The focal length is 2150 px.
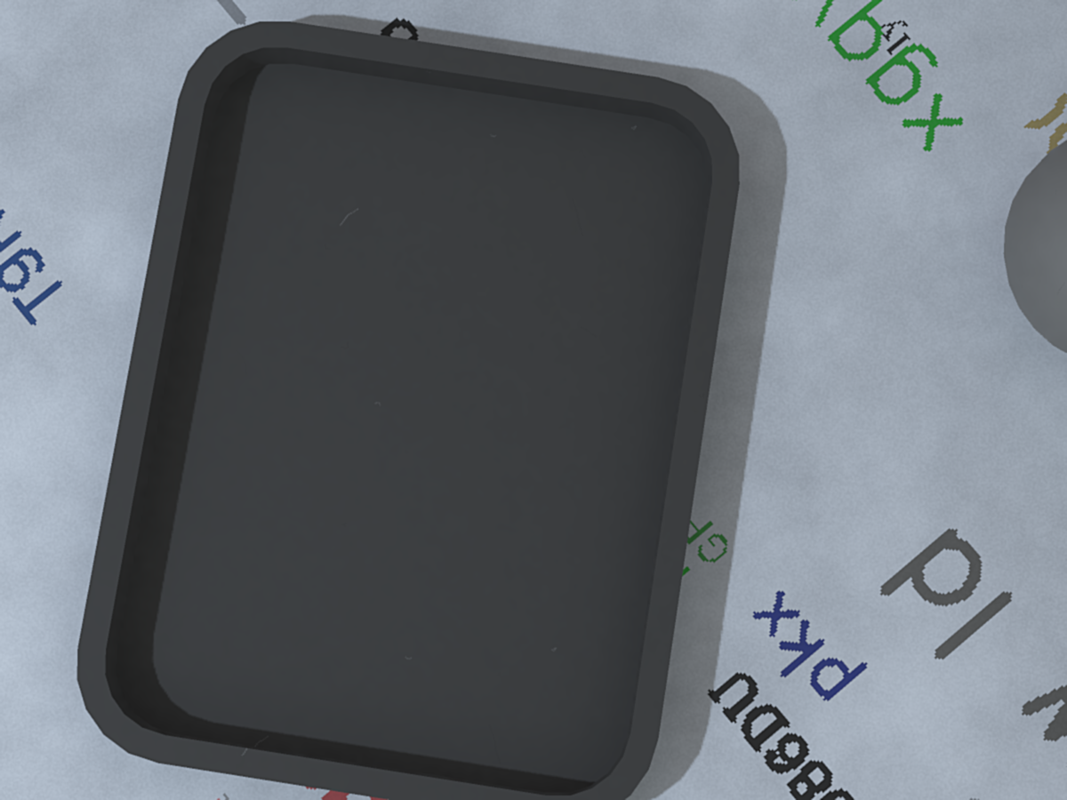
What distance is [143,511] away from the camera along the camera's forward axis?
59.8 cm

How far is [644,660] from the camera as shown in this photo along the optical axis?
57.7 cm

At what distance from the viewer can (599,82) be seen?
59.8 cm

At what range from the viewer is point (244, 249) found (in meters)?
0.61

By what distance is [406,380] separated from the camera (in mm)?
603

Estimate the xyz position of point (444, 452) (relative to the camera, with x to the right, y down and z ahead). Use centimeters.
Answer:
(-2.5, 1.5, 60.0)

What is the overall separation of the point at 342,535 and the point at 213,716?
0.199 feet

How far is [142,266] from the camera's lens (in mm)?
610

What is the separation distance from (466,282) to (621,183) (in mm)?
52

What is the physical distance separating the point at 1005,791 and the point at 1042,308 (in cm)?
13.4

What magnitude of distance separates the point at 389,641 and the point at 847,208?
0.18 meters

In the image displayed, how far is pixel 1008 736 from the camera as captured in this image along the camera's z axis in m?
0.59

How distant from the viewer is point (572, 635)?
1.947ft

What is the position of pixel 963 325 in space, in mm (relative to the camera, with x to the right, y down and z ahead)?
(122, -21, 608)

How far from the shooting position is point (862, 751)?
1.943ft

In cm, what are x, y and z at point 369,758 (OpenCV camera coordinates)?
(-4.5, 9.8, 58.9)

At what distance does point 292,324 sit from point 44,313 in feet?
0.23

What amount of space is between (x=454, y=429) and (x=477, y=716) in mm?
80
